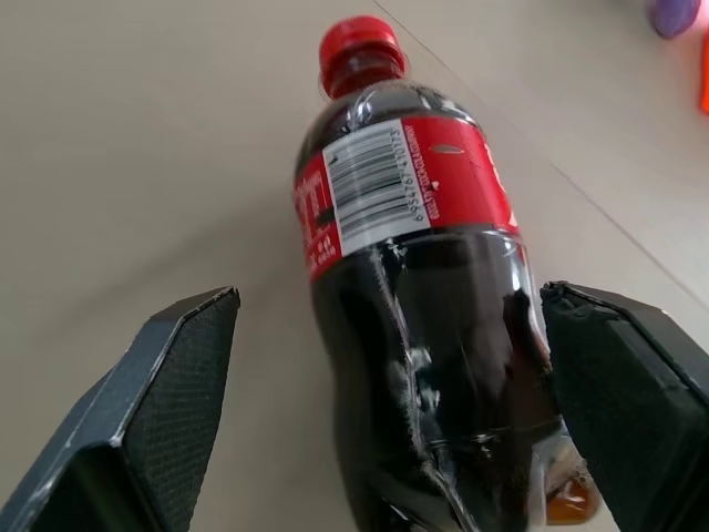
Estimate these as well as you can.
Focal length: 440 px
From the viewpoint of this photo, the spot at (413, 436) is 8.1 cm away.
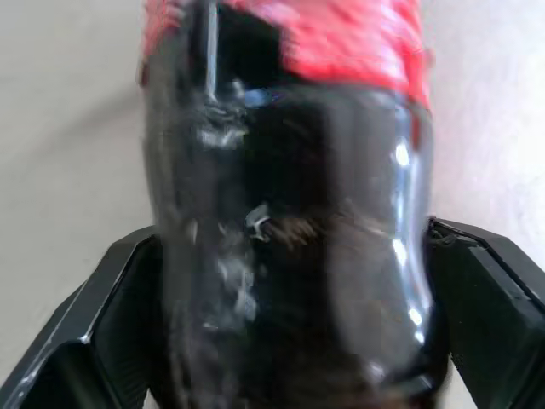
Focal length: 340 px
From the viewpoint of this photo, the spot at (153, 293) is 7.3 cm away.
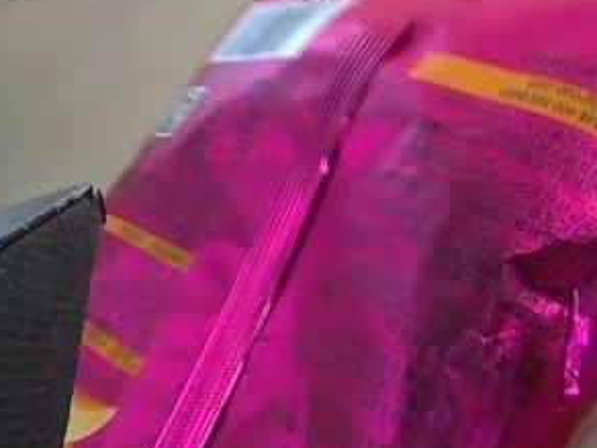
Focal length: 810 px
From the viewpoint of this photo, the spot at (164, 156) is 16.6 cm away.
